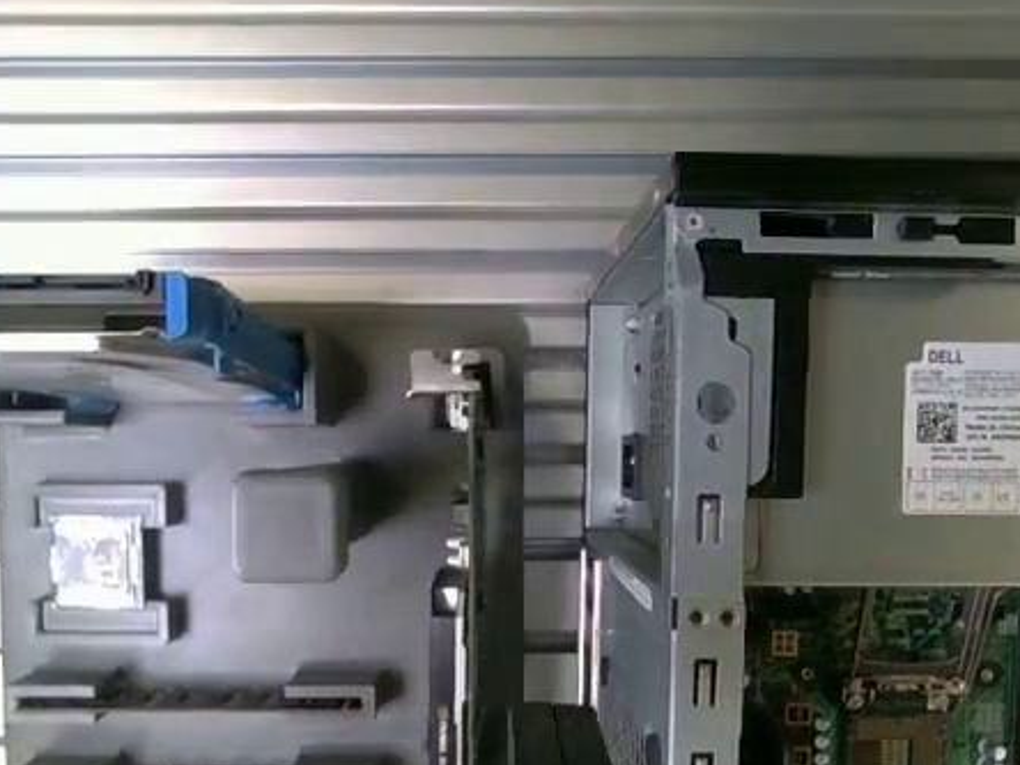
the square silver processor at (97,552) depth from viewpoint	35.7 centimetres
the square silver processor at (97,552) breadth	3.7 centimetres
